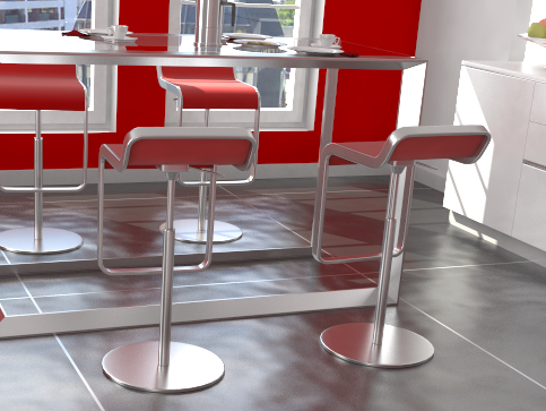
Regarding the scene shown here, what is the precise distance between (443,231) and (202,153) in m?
2.65

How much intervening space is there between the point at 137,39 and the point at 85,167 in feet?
2.75

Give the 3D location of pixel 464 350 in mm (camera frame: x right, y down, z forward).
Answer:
(710, 539, 3731)

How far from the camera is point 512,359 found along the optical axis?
12.1 feet

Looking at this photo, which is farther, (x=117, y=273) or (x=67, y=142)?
(x=67, y=142)

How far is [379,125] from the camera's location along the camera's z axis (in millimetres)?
6655

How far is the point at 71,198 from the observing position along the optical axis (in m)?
5.53

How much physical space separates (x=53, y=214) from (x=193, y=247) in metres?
0.87

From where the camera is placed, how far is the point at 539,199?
484cm

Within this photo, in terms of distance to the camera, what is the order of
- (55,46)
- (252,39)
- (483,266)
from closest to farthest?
(55,46)
(252,39)
(483,266)

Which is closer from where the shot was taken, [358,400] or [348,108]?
[358,400]

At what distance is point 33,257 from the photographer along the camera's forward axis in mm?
4441

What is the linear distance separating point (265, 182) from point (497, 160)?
1.64 m

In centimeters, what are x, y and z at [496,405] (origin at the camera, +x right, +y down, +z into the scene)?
(73, 65, 327)

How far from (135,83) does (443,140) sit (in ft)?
9.57

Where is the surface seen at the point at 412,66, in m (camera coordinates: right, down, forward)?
(0.54, -0.53, 3.98)

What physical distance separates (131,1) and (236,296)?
91.5 inches

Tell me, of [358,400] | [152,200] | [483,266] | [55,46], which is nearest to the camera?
[358,400]

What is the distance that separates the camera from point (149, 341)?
355cm

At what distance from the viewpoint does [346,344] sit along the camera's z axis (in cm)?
366

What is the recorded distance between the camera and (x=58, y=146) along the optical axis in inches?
228

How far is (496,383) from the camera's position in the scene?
3.45 metres

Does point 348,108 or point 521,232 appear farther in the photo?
point 348,108
